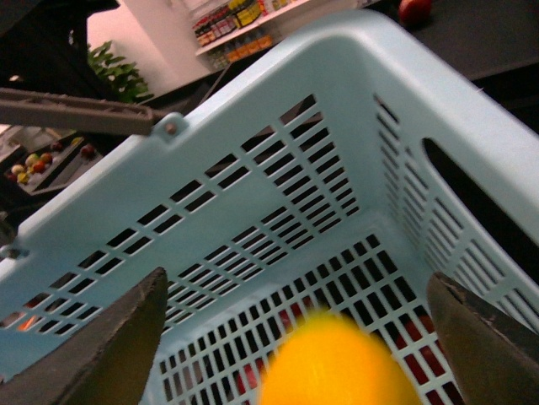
Which way is the basket near 300,193 from the gripper, left or right?
Answer:
right
Determine if the end effector, advanced 30 centimetres along its pointing direction, would still be short of the basket near 300,193. Answer yes or no.
Answer:
no
